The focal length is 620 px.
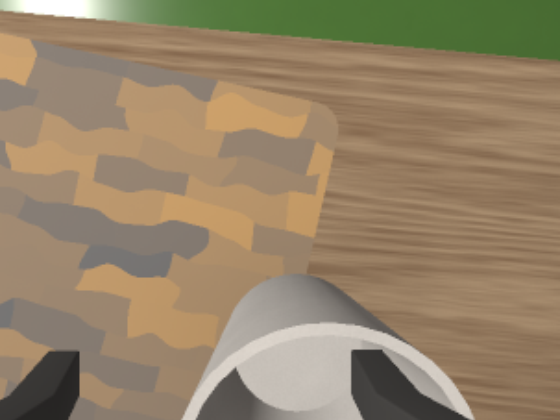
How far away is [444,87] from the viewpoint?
0.230 meters

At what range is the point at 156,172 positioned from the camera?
0.227 meters

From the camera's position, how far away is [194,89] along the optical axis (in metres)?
0.222

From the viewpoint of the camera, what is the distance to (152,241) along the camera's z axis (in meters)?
0.231

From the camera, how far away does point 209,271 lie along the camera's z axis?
23.5 cm

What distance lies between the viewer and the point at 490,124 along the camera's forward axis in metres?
0.233

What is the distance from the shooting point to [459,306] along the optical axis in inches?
9.63
